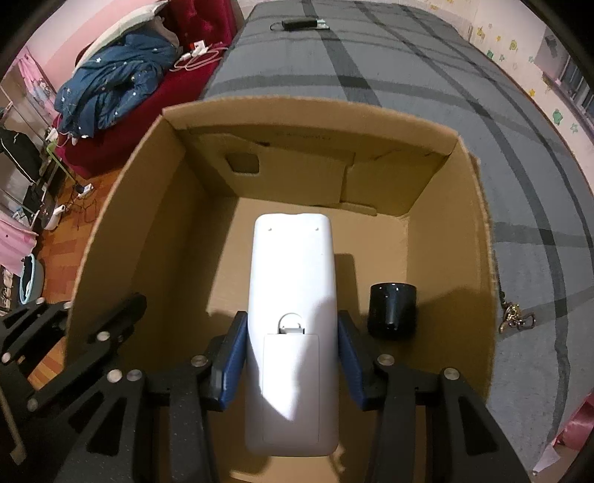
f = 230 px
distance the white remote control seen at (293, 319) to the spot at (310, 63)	48.6 centimeters
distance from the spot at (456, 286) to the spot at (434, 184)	8.4 centimeters
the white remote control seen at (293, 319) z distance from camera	10.4 centimeters
